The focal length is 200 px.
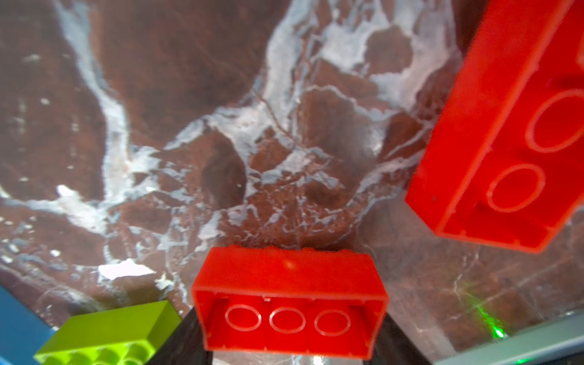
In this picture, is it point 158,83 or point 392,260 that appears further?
point 392,260

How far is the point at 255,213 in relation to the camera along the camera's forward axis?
0.085 m

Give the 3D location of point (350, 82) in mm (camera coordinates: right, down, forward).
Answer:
(21, -30, 65)

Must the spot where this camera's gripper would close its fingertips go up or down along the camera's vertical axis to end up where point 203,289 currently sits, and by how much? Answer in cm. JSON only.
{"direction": "up", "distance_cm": 1.9}

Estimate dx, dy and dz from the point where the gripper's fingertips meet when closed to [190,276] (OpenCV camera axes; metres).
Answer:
(-0.045, -0.008, 0.007)

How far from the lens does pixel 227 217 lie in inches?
3.41

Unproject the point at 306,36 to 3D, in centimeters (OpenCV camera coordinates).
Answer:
(0.6, -4.1, 6.1)

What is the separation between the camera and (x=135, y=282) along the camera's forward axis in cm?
10.4

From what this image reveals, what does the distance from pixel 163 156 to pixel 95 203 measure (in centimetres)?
3.9

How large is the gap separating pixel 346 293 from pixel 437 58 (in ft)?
0.238

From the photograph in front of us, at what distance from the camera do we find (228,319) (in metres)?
0.074

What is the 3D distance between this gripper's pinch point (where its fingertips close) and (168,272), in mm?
57

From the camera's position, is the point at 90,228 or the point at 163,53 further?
the point at 90,228

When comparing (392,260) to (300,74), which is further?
(392,260)

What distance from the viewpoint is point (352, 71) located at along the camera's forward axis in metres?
0.064

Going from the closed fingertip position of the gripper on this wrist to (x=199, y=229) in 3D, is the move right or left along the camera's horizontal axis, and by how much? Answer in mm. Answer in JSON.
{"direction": "left", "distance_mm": 36}

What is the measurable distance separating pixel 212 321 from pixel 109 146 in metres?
0.071

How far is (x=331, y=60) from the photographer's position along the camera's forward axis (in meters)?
0.063

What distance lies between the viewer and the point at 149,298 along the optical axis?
10.8 centimetres

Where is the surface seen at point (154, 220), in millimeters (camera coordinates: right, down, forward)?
(-56, 15, 89)

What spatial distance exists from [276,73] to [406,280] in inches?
4.00

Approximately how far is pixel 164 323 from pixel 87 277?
45 mm

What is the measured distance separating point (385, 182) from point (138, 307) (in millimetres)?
135

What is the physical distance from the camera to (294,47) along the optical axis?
62 mm

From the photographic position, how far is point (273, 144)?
0.074m
